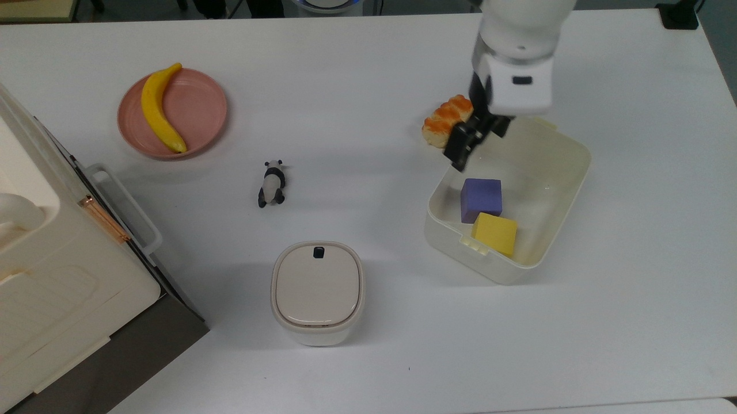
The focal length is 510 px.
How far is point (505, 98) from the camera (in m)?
0.548
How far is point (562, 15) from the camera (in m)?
0.508
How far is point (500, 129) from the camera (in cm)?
76.0
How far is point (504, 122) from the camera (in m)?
0.745
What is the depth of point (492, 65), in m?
0.557
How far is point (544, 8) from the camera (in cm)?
49.5
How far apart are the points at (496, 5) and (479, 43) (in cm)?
6.0
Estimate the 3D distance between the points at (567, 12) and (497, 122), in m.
0.177
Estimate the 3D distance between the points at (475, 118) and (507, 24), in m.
0.152
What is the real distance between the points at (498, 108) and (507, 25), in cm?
8.5
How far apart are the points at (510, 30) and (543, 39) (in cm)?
3.8
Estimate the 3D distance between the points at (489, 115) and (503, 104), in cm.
9.0
